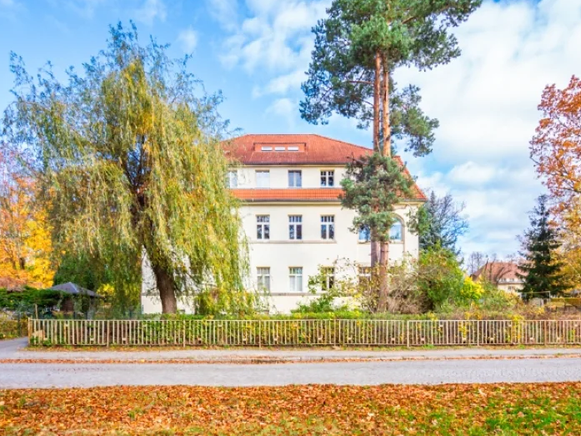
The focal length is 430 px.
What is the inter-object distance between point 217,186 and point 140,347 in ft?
20.4

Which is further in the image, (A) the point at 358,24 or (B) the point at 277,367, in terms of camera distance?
(A) the point at 358,24

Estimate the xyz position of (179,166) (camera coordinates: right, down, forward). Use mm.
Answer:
(-3753, -1744, 14431)

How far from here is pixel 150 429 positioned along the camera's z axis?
572 cm

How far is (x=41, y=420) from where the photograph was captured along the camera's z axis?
6085 millimetres

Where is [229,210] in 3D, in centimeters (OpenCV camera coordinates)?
(-226, -28, 1584)

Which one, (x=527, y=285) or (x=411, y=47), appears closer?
(x=411, y=47)

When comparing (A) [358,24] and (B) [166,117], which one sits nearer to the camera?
(B) [166,117]

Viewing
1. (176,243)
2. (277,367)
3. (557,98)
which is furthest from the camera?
(557,98)

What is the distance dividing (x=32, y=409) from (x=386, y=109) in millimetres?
17475

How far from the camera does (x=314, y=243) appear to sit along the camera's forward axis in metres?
27.8

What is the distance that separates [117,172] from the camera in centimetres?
1415

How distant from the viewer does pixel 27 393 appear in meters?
7.84

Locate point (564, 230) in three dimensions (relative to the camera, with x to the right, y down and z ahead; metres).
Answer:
(17.35, 0.80, 27.88)

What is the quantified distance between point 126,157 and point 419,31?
13.6 metres

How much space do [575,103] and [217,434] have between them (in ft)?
74.9

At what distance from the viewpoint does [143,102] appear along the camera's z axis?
14.4 meters

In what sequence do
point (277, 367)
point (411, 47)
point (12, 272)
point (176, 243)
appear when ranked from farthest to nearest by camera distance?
point (12, 272) > point (411, 47) > point (176, 243) > point (277, 367)

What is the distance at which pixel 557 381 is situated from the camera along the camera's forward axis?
9667 mm

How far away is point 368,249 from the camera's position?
27.8m

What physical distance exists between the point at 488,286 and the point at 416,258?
473 centimetres

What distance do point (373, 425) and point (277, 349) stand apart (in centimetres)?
902

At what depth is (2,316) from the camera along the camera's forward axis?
20.4 m
